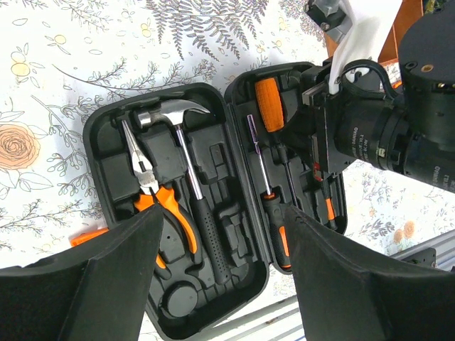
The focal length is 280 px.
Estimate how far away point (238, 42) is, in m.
0.328
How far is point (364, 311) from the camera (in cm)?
6.2
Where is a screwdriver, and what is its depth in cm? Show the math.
Pixel: (271, 199)
Opposite edges: (250, 114), (287, 268)
Size in the image = sqrt((287 - 250)**2 + (268 - 114)**2) = 158 px
True size ~ 19.9 cm
Distance from the camera = focal length * true size / size in the image = 280 * 19.9 / 158 = 35.3 cm
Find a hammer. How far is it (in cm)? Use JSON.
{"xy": [171, 111], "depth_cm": 27.2}
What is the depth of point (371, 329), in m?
0.064
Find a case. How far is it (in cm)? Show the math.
Pixel: (187, 303)
Opposite edges: (196, 83), (244, 305)
Size in the image = sqrt((244 - 196)**2 + (305 - 83)**2) = 227 px
True size ~ 25.2 cm
Distance from the camera = focal length * true size / size in the image = 280 * 25.2 / 227 = 31.1 cm
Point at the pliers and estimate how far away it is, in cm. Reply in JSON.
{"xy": [143, 168], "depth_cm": 25.8}
